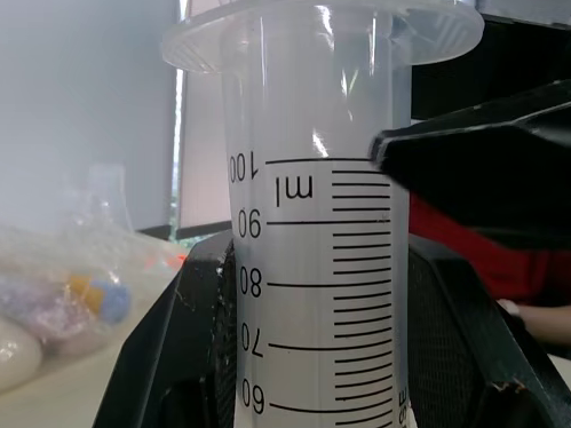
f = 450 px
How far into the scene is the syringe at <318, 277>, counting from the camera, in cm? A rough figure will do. It's 8 centimeters away.
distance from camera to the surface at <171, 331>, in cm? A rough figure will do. Roughly 7 centimeters from the viewpoint.
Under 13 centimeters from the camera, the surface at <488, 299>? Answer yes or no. yes
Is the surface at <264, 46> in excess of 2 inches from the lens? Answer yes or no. yes
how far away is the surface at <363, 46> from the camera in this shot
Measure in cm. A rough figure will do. It's roughly 8 centimeters from the lens.
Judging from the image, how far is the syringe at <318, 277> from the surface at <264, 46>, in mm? Just about 42 millimeters.
